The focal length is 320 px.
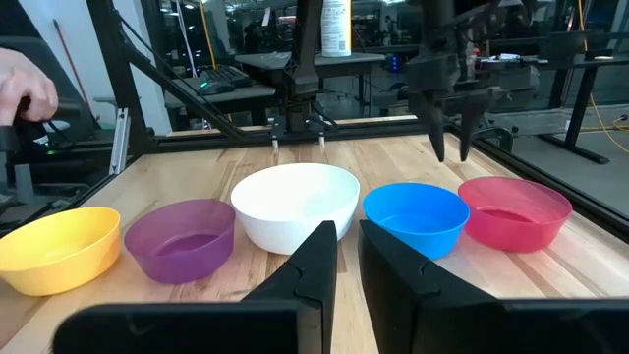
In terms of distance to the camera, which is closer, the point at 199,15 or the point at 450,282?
the point at 450,282

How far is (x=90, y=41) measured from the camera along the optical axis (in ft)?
9.43

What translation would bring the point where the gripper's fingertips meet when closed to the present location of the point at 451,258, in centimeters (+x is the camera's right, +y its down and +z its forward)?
(13.6, 7.0, 24.4)

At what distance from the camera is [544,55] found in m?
2.35

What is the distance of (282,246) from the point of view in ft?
1.15

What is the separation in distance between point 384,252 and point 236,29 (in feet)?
12.09

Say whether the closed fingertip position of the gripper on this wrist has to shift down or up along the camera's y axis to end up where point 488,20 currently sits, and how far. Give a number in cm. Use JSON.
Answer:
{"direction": "up", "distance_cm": 18.6}

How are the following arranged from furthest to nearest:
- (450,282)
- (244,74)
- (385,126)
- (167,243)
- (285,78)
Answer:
(244,74), (385,126), (285,78), (167,243), (450,282)

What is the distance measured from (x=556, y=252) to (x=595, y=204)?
0.12 meters

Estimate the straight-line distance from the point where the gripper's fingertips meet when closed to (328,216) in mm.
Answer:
223

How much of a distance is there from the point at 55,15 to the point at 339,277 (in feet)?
12.18

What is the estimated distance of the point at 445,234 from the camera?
1.040 feet

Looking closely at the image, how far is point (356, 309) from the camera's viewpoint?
0.29m

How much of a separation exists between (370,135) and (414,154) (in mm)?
151

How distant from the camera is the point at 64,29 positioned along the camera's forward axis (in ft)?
9.26

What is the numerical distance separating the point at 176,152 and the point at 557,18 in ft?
12.88

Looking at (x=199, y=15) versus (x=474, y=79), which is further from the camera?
(x=199, y=15)

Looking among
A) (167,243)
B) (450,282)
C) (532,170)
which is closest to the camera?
(450,282)

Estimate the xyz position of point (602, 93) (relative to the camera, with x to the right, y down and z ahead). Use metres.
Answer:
(3.185, -0.952, 3.561)

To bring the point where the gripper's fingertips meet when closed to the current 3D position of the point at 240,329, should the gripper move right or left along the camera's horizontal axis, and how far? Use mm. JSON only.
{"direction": "left", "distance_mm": 19}

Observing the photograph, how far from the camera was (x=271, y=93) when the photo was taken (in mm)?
1069

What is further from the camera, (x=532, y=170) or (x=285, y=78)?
(x=285, y=78)

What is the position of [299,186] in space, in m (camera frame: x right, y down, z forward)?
(-0.029, 0.011, 0.462)

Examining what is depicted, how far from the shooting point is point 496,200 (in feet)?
1.41

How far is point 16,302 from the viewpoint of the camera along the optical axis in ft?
1.05

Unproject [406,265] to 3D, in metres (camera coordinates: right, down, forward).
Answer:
(0.020, 0.020, 0.072)

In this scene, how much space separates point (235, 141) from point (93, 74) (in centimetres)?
306.4
